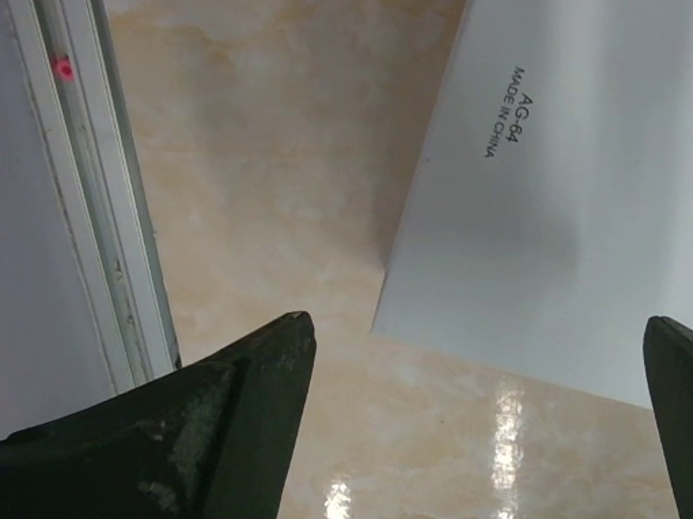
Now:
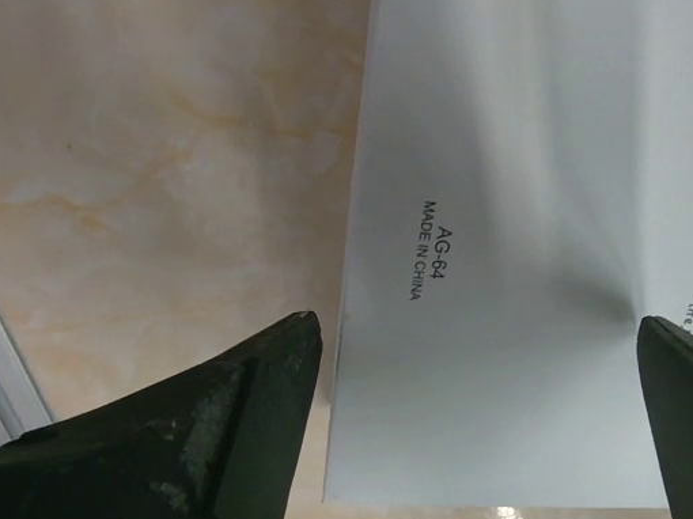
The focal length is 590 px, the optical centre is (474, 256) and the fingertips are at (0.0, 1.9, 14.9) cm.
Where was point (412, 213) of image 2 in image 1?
[502, 76]
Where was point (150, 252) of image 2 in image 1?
[262, 93]
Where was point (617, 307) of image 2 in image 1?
[661, 201]
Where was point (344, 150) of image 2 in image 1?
[445, 31]
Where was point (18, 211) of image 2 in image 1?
[163, 35]
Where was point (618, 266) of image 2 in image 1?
[669, 162]
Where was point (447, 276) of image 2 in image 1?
[520, 141]
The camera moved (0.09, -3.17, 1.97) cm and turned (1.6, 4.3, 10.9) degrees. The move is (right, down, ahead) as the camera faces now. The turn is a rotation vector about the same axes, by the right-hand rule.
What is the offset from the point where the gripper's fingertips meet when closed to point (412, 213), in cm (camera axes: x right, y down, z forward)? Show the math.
Match in image 1: (502, 76)
Lens distortion: small
Without the rotation = (502, 76) rotated by (-1.6, -4.3, -10.9) degrees = (425, 96)
Disparity in y = 96 - 213 = -117 px
Pixels from centre = 96 - 256 = -160 px
Depth = (focal length × move down - pixels from centre × move ahead) / disparity = (590 × (-3.17) - (-160) × 1.97) / (-117) = (-1870.3 - (-315.2)) / (-117) = -1555.1 / (-117) = 13.3 cm
Right of the camera = (x - centre x) × depth / focal length = (412 - 474) × 13.3 / 590 = -1.4 cm
Down from the camera = (y - centre y) × depth / focal length = (213 - 256) × 13.3 / 590 = -1.0 cm
From the fingertips = (right, down, depth) - fingertips = (-1.4, -1.0, 13.3) - (0.0, 1.9, 14.9) = (-1.4, -2.9, -1.6) cm
Would closing now pinch that exact spot? no
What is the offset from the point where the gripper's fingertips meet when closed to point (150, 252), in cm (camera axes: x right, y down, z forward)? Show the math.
Match in image 1: (262, 93)
Lens distortion: small
Without the rotation = (262, 93) rotated by (-1.6, -4.3, -10.9) degrees = (186, 154)
Disparity in y = 154 - 252 = -98 px
Pixels from centre = 154 - 256 = -102 px
Depth = (focal length × move down - pixels from centre × move ahead) / disparity = (590 × (-3.17) - (-102) × 1.97) / (-98) = (-1870.3 - (-200.94)) / (-98) = -1669.36 / (-98) = 17.0 cm
Right of the camera = (x - centre x) × depth / focal length = (150 - 474) × 17.0 / 590 = -9.3 cm
Down from the camera = (y - centre y) × depth / focal length = (252 - 256) × 17.0 / 590 = -0.1 cm
From the fingertips = (right, down, depth) - fingertips = (-9.3, -0.1, 17.0) - (0.0, 1.9, 14.9) = (-9.3, -2.0, 2.1) cm
Would closing now pinch that exact spot? no
